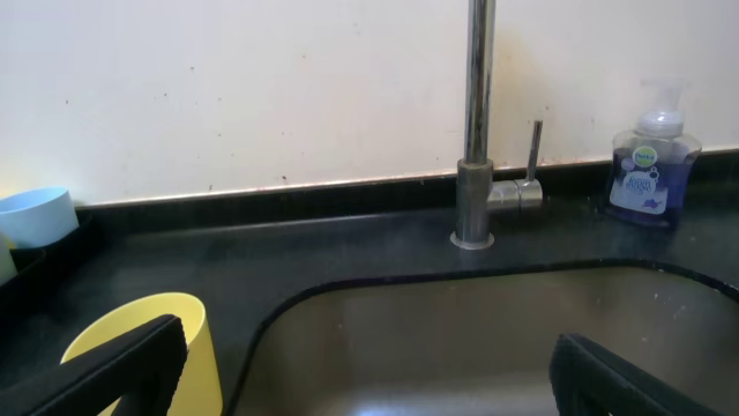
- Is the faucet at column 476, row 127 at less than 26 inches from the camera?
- Yes
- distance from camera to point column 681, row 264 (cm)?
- Point column 681, row 264 sits about 36.5 centimetres away.
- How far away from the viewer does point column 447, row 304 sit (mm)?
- Point column 447, row 304 sits about 371 millimetres away.
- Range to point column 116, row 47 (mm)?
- Around 435 millimetres.
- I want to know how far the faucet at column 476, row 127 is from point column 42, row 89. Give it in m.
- Around 0.511 metres.
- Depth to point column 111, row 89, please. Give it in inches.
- Close to 17.9 inches.
